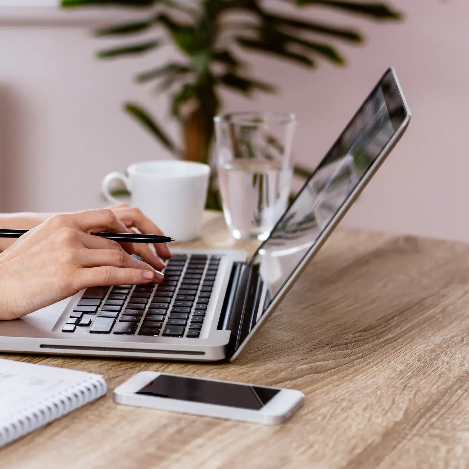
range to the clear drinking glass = 1193 millimeters
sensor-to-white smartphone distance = 768 millimeters
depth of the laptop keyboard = 928 millimeters
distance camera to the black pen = 954 millimeters
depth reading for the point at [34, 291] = 882 millimeters
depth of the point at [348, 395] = 787 millimeters
